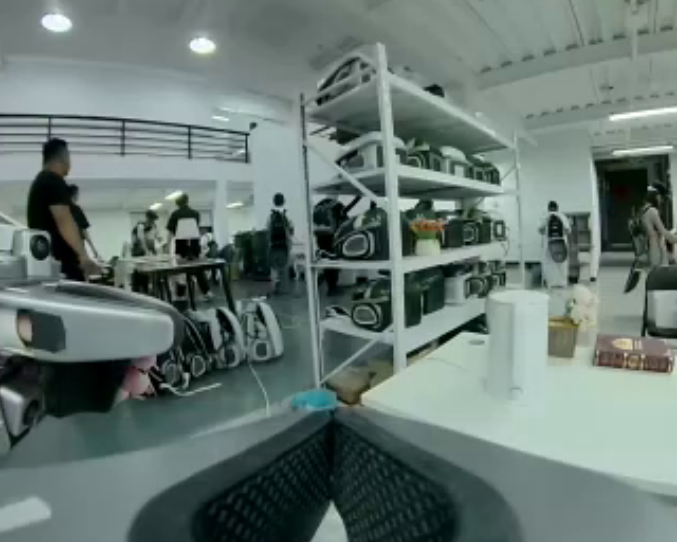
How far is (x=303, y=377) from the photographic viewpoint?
79.89 inches

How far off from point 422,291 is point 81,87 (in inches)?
276.36

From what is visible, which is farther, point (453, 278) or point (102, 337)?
point (453, 278)

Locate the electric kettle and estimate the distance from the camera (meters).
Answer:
[519, 344], 0.601 meters

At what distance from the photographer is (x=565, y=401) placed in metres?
0.638

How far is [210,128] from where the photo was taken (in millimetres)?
6517

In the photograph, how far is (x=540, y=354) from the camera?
651mm

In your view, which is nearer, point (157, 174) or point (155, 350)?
point (155, 350)

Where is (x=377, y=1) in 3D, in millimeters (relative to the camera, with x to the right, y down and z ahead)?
(274, -1857, 1793)

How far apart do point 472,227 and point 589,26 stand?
7.622 feet

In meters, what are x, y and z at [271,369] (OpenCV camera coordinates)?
(-0.459, 0.683, 2.153)

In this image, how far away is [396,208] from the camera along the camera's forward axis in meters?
1.334

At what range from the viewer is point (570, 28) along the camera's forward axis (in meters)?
2.120

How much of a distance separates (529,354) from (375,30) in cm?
270.3

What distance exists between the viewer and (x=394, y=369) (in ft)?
5.045

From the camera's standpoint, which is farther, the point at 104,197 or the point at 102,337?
the point at 104,197

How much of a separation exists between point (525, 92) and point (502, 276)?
299.9cm

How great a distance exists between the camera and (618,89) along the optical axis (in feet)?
10.367
